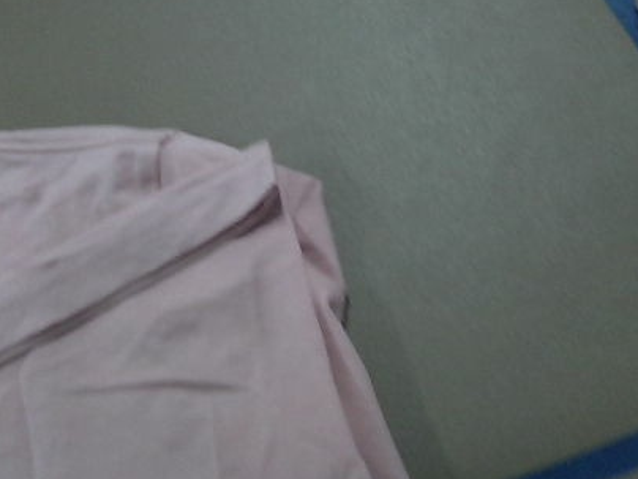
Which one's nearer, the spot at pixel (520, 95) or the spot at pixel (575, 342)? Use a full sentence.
Of the spot at pixel (520, 95) and the spot at pixel (575, 342), the one in front from the camera's view is the spot at pixel (575, 342).
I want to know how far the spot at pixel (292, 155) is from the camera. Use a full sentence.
The camera sees the spot at pixel (292, 155) at a depth of 27.1 centimetres.
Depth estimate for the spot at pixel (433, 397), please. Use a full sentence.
The camera's distance to the spot at pixel (433, 397) comes out to 23.0 centimetres.
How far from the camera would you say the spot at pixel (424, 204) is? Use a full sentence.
Measured from the camera, the spot at pixel (424, 204) is 25.4 centimetres away.
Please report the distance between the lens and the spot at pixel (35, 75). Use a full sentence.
Measured from the camera, the spot at pixel (35, 75) is 30.9 centimetres away.
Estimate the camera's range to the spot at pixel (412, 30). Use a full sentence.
The spot at pixel (412, 30) appears at a camera distance of 28.1 centimetres.
